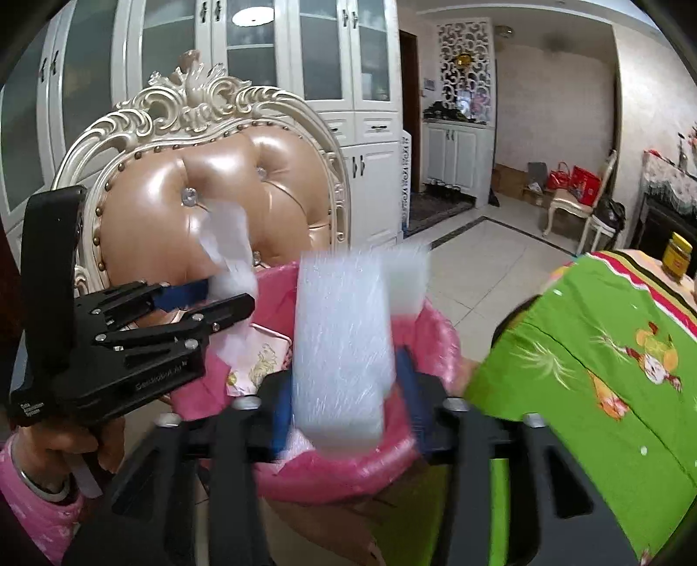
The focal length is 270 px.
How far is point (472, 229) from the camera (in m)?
2.31
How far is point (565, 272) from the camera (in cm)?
32.6
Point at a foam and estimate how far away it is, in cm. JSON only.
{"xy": [344, 344], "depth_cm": 9.5}
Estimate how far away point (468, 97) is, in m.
2.38
